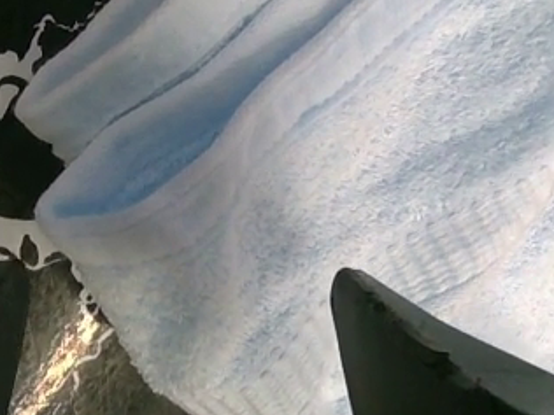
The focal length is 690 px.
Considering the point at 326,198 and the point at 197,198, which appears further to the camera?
the point at 326,198

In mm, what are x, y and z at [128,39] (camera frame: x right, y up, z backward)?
(-33, 37, -147)

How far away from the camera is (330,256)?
0.168 metres

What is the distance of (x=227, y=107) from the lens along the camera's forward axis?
15.0cm

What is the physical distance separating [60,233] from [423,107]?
9.0cm

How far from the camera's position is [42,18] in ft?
0.467

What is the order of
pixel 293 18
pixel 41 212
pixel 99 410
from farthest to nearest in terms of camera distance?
pixel 99 410 > pixel 293 18 > pixel 41 212

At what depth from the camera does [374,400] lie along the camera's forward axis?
0.121m

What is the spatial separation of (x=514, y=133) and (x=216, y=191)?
0.079m

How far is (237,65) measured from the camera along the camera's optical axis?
0.153 metres

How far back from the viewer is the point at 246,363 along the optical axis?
0.523 ft

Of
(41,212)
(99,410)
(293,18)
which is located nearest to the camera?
(41,212)

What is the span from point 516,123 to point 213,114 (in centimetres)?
7.7

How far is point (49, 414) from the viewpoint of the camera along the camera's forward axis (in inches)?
6.98

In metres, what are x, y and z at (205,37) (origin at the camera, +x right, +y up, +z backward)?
(-0.016, 0.038, -0.153)

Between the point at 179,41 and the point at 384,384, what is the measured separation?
8.5 centimetres

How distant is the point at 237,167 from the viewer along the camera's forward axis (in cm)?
14.5

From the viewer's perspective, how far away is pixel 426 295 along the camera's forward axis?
184mm

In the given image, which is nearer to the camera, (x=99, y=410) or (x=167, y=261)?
(x=167, y=261)

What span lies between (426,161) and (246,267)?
0.176ft

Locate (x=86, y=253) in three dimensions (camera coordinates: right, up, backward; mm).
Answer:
(-40, -9, -139)
